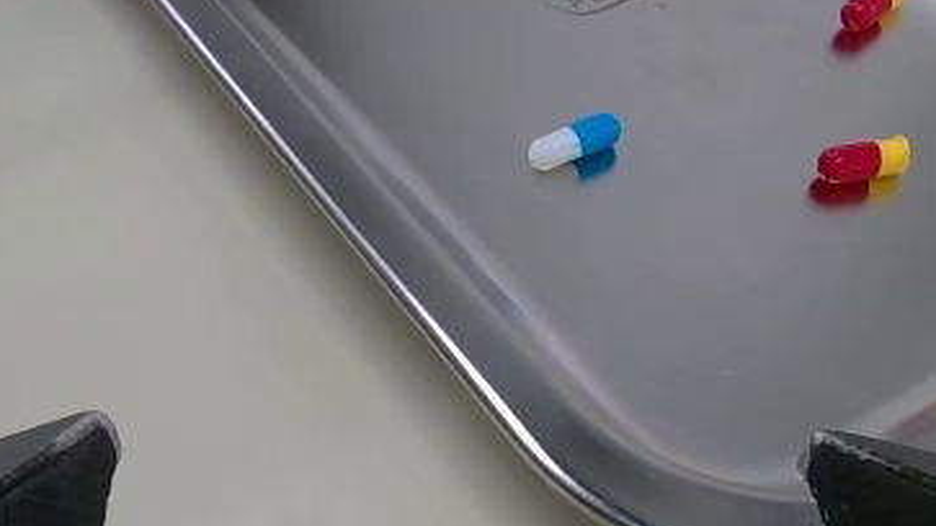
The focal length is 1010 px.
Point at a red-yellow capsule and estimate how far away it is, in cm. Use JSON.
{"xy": [865, 161], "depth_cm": 19.7}
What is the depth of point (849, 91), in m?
0.220
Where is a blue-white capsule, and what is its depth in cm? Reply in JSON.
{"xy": [589, 135], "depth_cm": 20.8}
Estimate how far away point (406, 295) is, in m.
0.162
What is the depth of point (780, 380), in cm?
17.7
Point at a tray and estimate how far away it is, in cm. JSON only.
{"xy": [395, 73], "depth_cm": 23.4}
